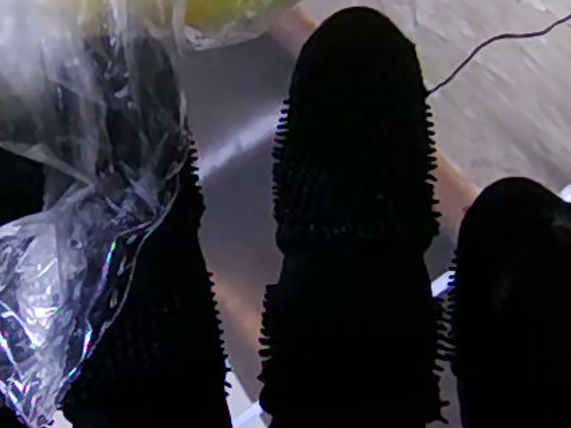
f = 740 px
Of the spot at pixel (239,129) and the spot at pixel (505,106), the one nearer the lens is the spot at pixel (505,106).
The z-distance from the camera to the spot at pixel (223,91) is 62.3 cm.
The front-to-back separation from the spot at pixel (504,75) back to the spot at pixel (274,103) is 29.1 cm.
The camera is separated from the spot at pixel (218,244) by 57.0 cm.
